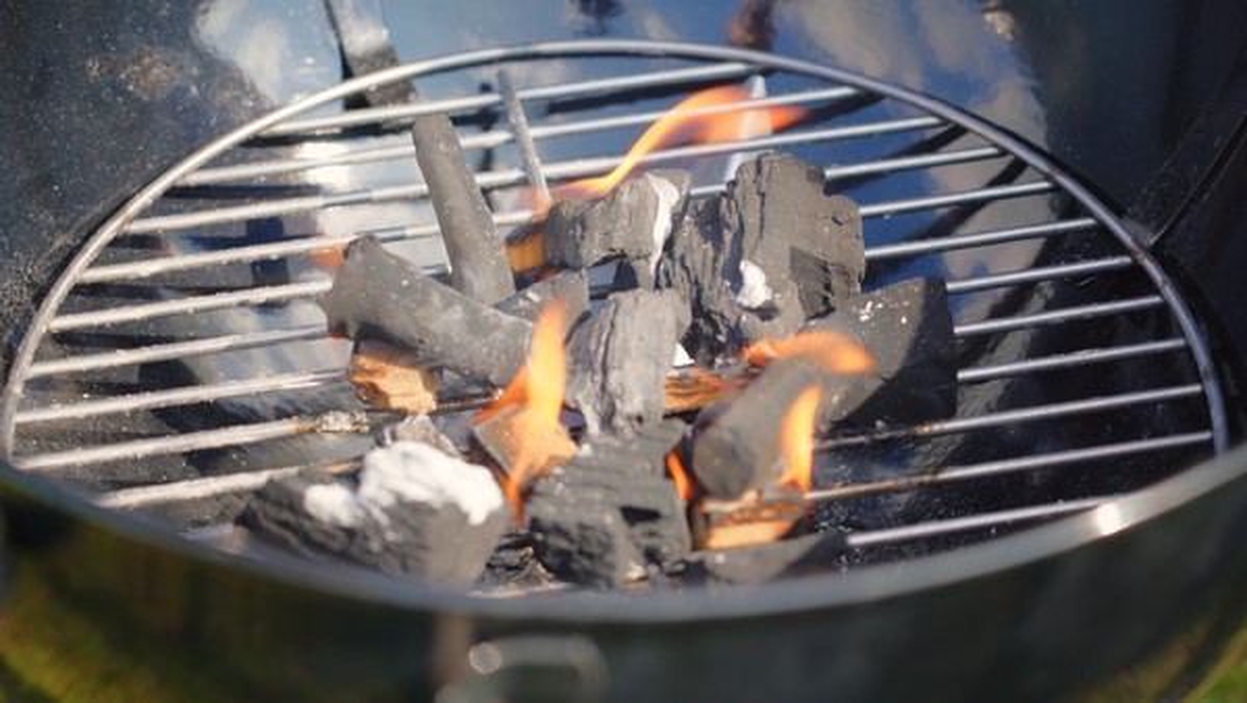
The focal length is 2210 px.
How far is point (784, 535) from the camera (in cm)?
72.5
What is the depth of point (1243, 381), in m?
0.802
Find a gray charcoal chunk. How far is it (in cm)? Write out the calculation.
Position in the image: (422, 317)
Edge pixels: (335, 277), (524, 360)
Size in pixels = sqrt((524 - 335)^2 + (360 - 277)^2) = 206 px
Actual size ≈ 7.1 cm
Distance = focal length * actual size / size in pixels = 2210 * 7.1 / 206 = 76.2 cm
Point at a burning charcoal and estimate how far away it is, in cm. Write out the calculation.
Position in the image: (391, 514)
Edge pixels: (248, 508), (506, 518)
Size in pixels = sqrt((506 - 248)^2 + (518 - 508)^2) = 258 px
Actual size ≈ 8.1 cm
Distance = focal length * actual size / size in pixels = 2210 * 8.1 / 258 = 69.4 cm
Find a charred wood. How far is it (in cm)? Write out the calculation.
Position in the image: (462, 213)
Edge pixels: (425, 115), (493, 302)
Size in pixels = sqrt((493 - 425)^2 + (302 - 115)^2) = 199 px
Actual size ≈ 7.3 cm
Distance = focal length * actual size / size in pixels = 2210 * 7.3 / 199 = 81.1 cm
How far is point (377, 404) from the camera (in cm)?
78.0
